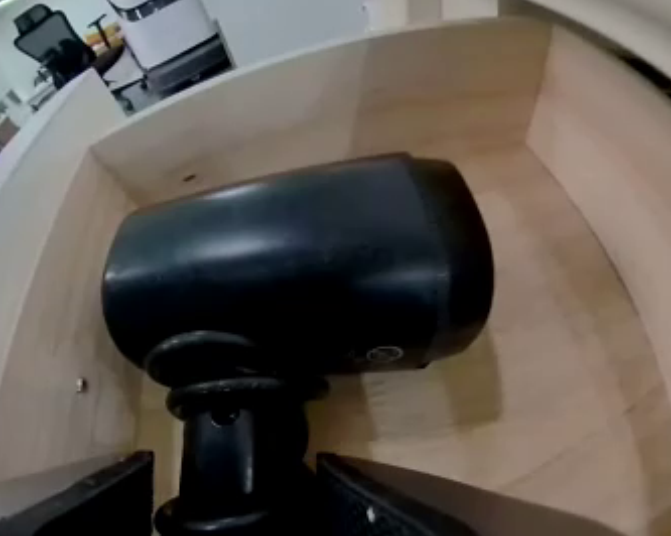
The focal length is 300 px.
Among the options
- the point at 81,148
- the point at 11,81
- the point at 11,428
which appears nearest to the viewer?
the point at 11,428

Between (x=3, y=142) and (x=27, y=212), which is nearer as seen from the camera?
(x=27, y=212)

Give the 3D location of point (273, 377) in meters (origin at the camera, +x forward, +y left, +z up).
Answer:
(0.082, 0.016, -0.031)

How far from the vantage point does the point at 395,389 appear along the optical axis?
0.415 ft

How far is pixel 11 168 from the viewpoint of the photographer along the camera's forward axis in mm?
78

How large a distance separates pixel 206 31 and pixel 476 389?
2.497 metres

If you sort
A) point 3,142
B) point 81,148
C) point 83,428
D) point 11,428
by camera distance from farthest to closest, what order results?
point 3,142 > point 81,148 > point 83,428 > point 11,428

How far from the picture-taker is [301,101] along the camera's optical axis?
144 millimetres

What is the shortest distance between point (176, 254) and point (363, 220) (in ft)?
0.172

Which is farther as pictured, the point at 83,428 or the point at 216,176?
the point at 216,176

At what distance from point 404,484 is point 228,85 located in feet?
0.538

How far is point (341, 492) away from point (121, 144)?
17.8 centimetres

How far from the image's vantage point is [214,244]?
80 mm

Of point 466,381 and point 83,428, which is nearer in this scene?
point 83,428

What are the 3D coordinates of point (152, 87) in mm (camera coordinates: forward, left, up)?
(1920, 1284, 1467)

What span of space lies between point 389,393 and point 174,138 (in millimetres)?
158

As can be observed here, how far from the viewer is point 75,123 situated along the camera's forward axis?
0.400ft

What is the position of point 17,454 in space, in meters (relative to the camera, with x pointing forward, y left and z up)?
(0.048, 0.094, -0.058)

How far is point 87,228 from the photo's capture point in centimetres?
11.0

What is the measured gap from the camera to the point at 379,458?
11.1 cm

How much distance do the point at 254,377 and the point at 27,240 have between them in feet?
0.338

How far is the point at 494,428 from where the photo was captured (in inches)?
4.56

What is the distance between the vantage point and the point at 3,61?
6.678 feet
